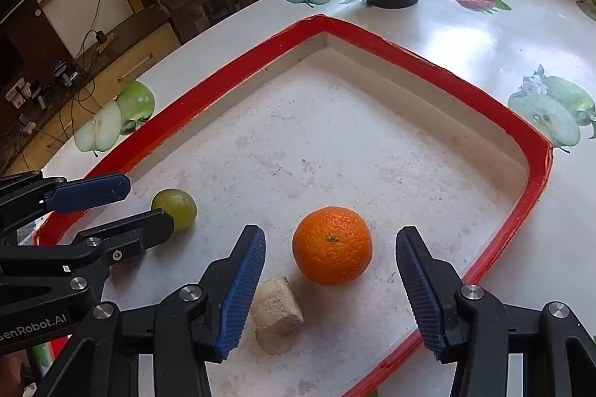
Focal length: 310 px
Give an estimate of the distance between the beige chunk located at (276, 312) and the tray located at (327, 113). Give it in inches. 5.2in
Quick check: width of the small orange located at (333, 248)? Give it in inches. 1.4in
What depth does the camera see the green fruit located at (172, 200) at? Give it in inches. 6.5in
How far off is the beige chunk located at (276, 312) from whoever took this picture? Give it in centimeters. 12.0cm
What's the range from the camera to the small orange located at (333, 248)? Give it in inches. 5.0in
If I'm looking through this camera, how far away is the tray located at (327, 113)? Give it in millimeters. 210mm
